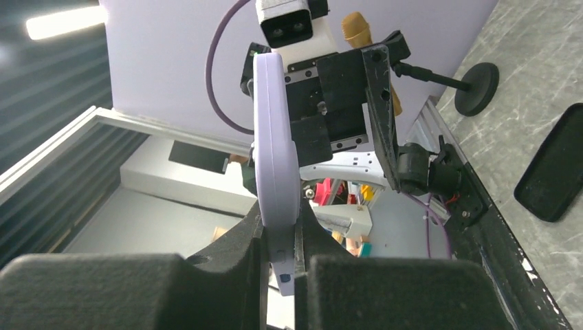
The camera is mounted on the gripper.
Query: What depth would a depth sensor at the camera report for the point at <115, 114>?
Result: ~882 mm
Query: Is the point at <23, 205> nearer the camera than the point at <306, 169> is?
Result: nope
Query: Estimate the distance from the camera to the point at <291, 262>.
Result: ~117 mm
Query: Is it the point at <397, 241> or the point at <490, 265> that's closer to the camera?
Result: the point at <490, 265>
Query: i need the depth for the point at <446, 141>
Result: ~672 mm
